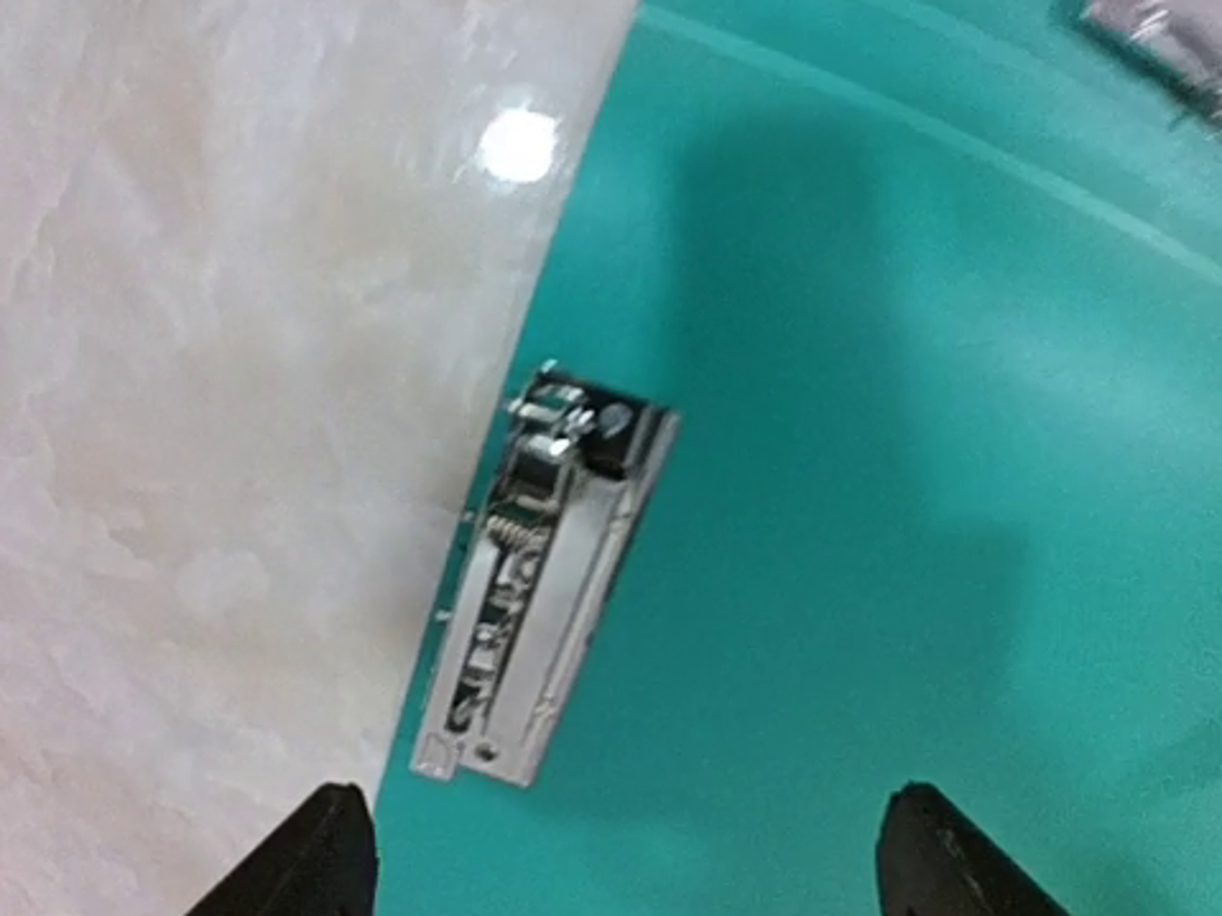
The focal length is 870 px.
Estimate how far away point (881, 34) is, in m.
0.150
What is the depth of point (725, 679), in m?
0.182
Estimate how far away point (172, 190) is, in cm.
16.0
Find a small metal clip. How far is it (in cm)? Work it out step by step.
Location: (542, 567)
Opposite edges: (468, 563), (599, 611)
Apparent size = √((599 - 468)² + (611 - 563)²) = 140 px
Real size ≈ 2.9 cm
Depth = focal length × real size / apparent size = 870 × 2.9 / 140 = 18.0 cm
